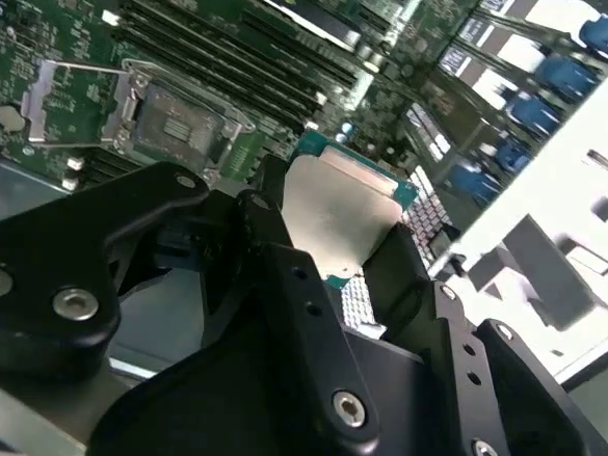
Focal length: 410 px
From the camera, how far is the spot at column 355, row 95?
I'd estimate 12.0 in.

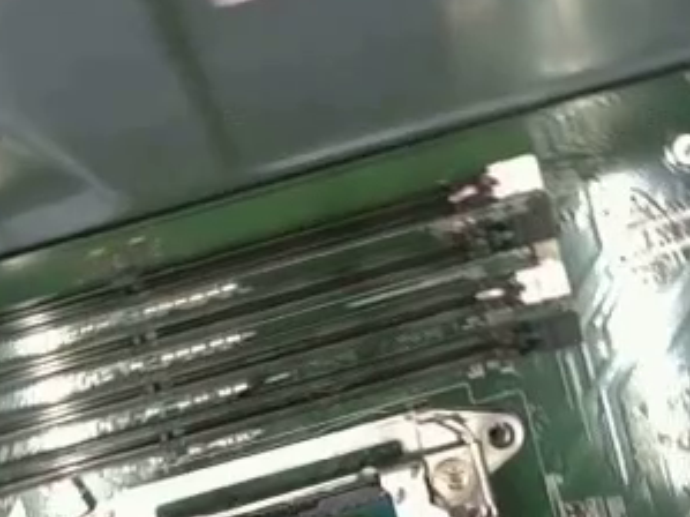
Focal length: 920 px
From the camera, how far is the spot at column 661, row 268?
I'd estimate 7.7 in.

